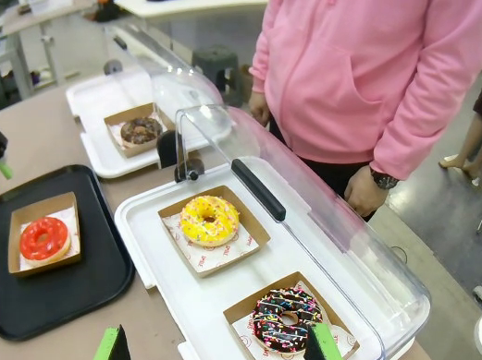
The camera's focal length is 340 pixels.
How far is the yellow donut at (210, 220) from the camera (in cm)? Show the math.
Physical size ~ 9.1 cm
Opposite edges: (180, 221), (238, 221)
Size in the image = 238 - 180 = 58 px
Distance from the camera = focal length * physical size / size in the image = 340 * 9.1 / 58 = 53.3 cm
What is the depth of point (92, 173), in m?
0.631
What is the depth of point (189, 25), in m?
2.773
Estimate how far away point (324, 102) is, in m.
0.534
